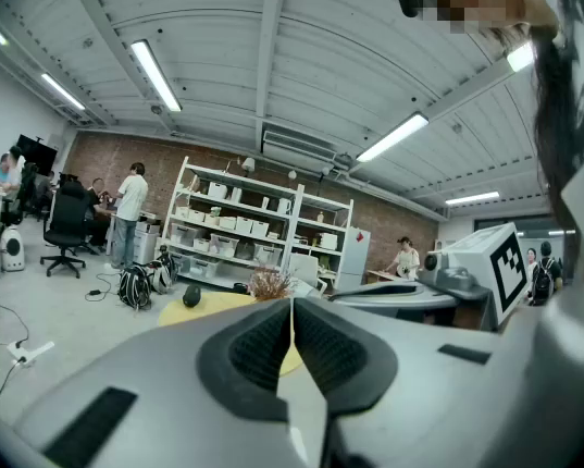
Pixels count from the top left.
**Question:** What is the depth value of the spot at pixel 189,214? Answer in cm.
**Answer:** Around 228.7 cm.

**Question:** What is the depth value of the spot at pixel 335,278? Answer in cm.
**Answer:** Around 267.0 cm.

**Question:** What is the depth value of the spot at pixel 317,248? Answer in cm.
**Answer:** Around 262.1 cm.

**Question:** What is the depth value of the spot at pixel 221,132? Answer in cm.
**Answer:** Around 277.0 cm.

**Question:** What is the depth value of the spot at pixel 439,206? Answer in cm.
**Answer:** Around 367.1 cm.

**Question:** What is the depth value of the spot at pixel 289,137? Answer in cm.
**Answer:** Around 234.4 cm.

